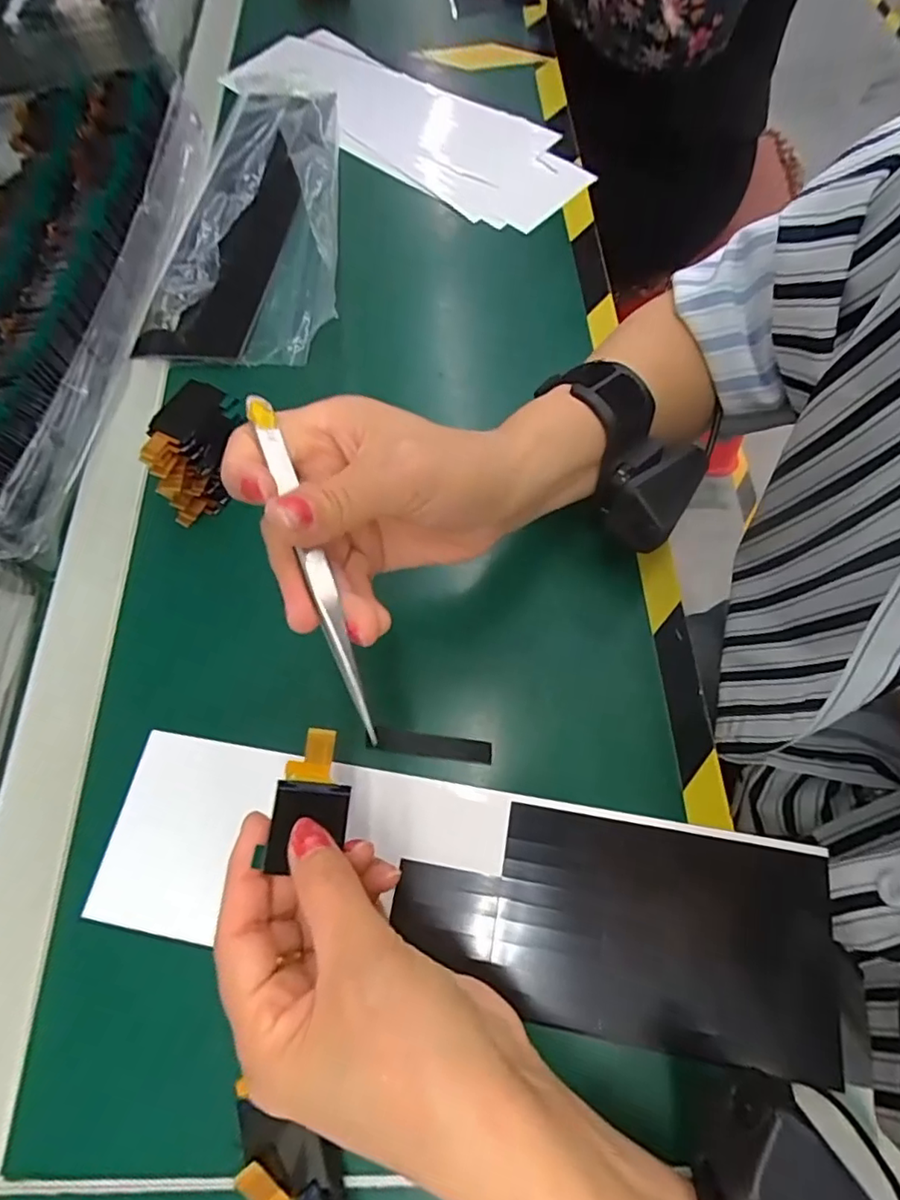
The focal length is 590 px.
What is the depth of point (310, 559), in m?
0.20
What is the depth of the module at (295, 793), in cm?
22.0
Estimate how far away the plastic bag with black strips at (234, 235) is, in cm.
44.8
